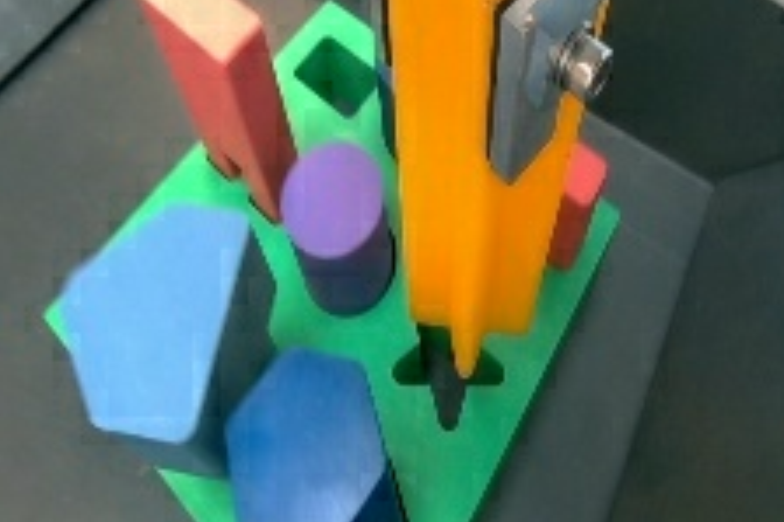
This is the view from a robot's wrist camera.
Input: Pushing the paler blue block at (166, 324) rightward: does that bring it nearer the image centre?
Output: yes
Input: To narrow the gap between the paler blue block at (166, 324) and the purple cylinder at (334, 204) by nudging only the purple cylinder at (334, 204), which side of the purple cylinder at (334, 204) do you touch, right or left, in the camera's view?
Output: right
Input: In OpenGL-style texture coordinates with v = 0 at the bottom of the image, which has the greater v, the purple cylinder at (334, 204) or the paler blue block at (166, 324)?
Output: the purple cylinder
